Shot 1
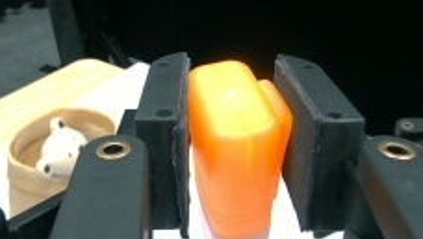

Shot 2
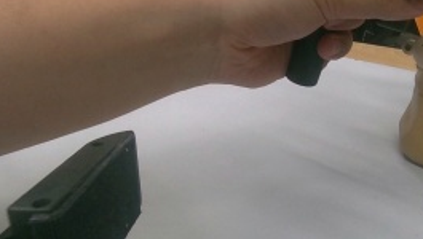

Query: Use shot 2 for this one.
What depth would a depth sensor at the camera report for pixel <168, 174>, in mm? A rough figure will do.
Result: 302 millimeters.
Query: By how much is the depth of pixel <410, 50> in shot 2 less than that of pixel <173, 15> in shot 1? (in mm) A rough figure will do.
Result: 1069 millimeters.
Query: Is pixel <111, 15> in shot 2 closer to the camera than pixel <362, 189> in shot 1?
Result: No.
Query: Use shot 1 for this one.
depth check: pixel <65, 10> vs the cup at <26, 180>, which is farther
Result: Pixel <65, 10>.
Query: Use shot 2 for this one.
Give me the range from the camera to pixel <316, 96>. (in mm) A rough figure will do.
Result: 366 millimeters.
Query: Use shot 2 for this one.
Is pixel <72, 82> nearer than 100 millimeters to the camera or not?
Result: No.
